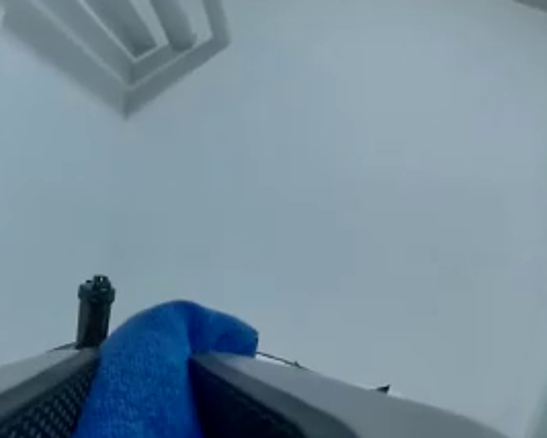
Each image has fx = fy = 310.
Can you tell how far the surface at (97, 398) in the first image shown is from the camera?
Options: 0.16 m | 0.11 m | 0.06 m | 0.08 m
0.08 m
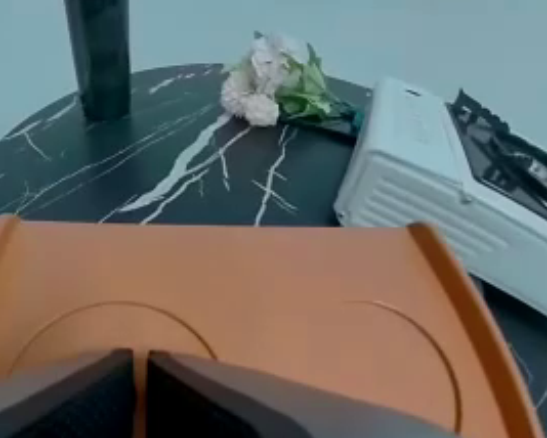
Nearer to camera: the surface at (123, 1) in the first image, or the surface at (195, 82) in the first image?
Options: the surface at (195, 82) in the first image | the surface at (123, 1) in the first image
the surface at (123, 1) in the first image
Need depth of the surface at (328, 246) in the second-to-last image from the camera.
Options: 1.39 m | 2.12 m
1.39 m
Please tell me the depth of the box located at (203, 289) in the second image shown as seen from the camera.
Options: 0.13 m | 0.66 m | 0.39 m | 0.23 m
0.13 m
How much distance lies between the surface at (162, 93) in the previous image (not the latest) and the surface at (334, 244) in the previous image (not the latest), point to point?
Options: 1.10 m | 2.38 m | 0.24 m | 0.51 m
1.10 m
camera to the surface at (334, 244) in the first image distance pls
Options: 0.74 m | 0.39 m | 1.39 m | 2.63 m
1.39 m
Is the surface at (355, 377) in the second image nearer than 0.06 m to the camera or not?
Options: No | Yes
No
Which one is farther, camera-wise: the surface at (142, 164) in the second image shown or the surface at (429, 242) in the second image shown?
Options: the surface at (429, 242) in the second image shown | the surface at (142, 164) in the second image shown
the surface at (142, 164) in the second image shown
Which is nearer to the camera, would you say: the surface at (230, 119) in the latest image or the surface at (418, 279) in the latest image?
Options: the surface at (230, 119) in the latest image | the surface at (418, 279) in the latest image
the surface at (418, 279) in the latest image
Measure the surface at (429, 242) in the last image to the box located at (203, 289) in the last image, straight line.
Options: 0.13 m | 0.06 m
0.13 m
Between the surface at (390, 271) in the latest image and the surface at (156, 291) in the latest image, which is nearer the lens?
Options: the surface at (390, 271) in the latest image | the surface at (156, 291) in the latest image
the surface at (156, 291) in the latest image
